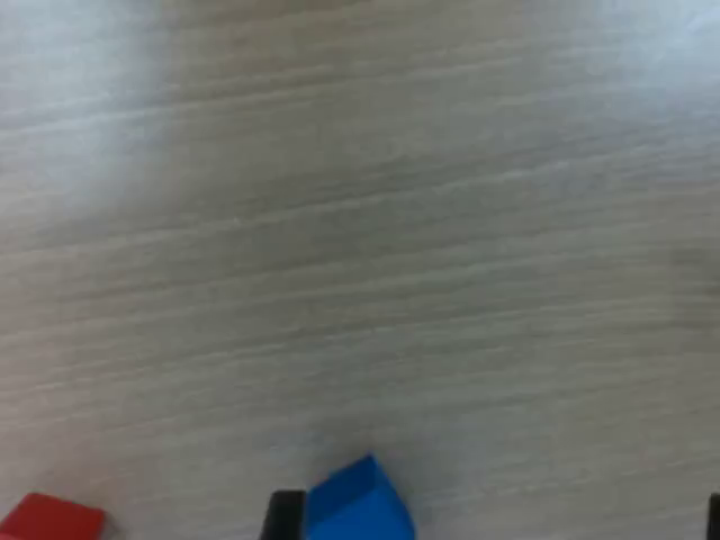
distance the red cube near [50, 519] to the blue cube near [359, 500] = 95mm
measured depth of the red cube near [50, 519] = 212mm
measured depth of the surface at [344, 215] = 214mm
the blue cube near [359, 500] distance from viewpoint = 202mm
